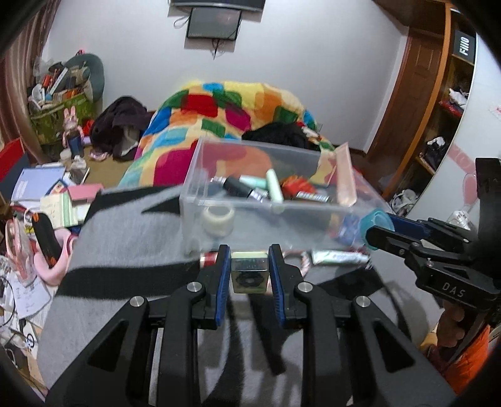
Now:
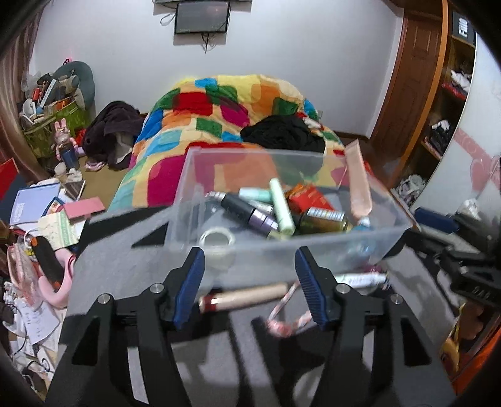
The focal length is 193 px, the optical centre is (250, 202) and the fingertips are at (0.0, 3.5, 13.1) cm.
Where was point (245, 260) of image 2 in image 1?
[242, 229]
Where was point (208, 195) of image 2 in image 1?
[212, 179]
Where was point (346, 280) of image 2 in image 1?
[330, 256]
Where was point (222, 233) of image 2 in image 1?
[223, 206]
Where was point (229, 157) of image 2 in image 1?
[233, 149]
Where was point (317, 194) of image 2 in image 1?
[308, 185]
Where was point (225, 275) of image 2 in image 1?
[224, 239]
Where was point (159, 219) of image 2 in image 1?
[167, 194]
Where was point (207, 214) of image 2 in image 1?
[210, 192]
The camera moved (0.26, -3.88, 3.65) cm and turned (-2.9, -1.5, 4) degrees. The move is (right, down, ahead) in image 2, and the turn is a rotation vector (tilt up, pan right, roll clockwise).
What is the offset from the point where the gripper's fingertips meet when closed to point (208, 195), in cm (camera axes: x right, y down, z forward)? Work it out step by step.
Same point in image 1: (212, 179)
Lens distortion: small
Corrected for the turn = (212, 179) rotated by (2.9, 1.5, -4) degrees = (215, 172)
Shift in y = 172 - 195 = -23 px
Pixels from centre = 172 - 202 = -30 px
Depth = (focal length × move down - pixels from centre × move ahead) / shift = (193 × (-3.88) - (-30) × 3.65) / (-23) = (-748.84 - (-109.5)) / (-23) = -639.34 / (-23) = 27.8 cm
Right of the camera ≈ -6.2 cm
Down from the camera ≈ -0.9 cm
From the fingertips = (right, down, depth) - fingertips = (-6.2, -0.9, 27.8) - (0.0, 3.5, 13.1) = (-6.2, -4.4, 14.7) cm
Between the fingers? no
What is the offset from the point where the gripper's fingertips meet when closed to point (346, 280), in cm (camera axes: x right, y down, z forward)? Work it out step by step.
Same point in image 1: (330, 256)
Lens distortion: too large to triangulate
Depth by eye ≈ 17.8 cm
Right of the camera ≈ 10.4 cm
Down from the camera ≈ 8.6 cm
From the fingertips = (right, down, depth) - fingertips = (10.4, 8.6, 17.8) - (0.0, 3.5, 13.1) = (10.4, 5.1, 4.7) cm
Between the fingers? no
